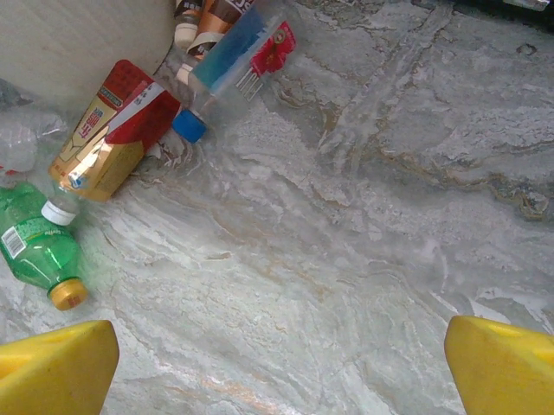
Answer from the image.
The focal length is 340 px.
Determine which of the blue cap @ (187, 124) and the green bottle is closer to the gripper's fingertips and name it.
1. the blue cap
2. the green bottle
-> 1
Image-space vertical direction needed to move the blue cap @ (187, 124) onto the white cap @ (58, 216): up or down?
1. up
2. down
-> 2
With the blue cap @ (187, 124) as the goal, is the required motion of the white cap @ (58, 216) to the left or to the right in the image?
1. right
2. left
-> 1
